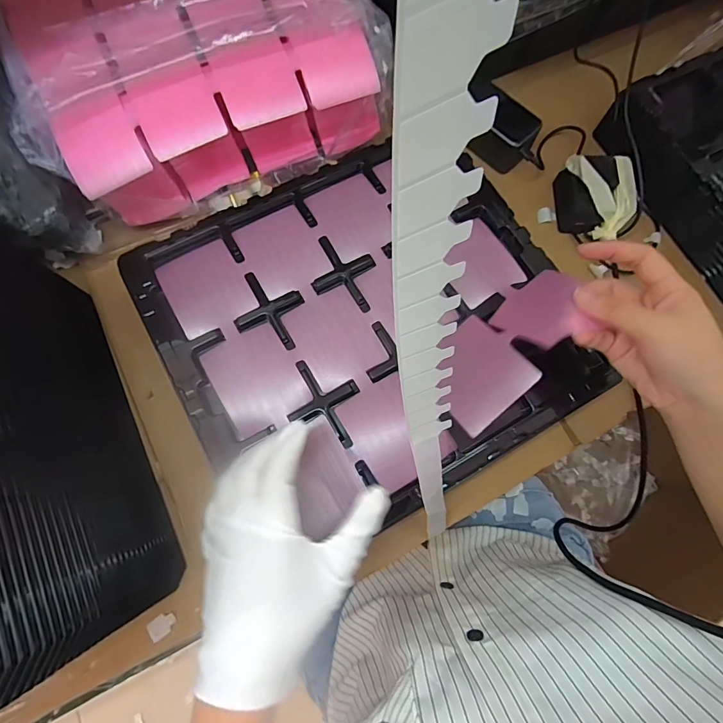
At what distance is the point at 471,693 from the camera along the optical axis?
24.7 cm

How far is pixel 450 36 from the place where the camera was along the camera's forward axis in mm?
504

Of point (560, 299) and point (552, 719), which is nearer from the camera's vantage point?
point (552, 719)

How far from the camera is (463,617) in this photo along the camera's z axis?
1.081 ft

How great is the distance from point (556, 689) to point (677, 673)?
62 millimetres

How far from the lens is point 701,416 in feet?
0.969

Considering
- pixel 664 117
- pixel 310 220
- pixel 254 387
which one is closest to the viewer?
pixel 254 387

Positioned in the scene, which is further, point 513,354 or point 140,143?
point 140,143

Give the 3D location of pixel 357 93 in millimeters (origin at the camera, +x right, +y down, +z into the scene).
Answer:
(-4, -275, 419)

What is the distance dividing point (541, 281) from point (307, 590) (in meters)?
0.307

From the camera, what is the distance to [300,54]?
397mm

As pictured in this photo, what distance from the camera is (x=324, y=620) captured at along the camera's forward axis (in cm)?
25.9

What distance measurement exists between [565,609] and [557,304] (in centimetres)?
22.0

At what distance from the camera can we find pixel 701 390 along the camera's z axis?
0.950 feet

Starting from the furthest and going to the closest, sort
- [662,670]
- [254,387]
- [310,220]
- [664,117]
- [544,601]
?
[664,117]
[310,220]
[254,387]
[544,601]
[662,670]

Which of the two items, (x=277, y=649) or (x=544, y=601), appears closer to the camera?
(x=277, y=649)

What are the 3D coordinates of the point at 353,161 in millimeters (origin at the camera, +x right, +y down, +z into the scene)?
(-8, -210, 428)

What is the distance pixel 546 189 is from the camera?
0.521m

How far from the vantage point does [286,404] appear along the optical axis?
0.365 metres

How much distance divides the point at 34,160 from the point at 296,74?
26.4 centimetres

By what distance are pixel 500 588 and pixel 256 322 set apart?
1.057 ft

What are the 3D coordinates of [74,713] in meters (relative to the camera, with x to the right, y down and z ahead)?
(-0.679, 0.834, 0.968)

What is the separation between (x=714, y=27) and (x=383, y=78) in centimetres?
45.9
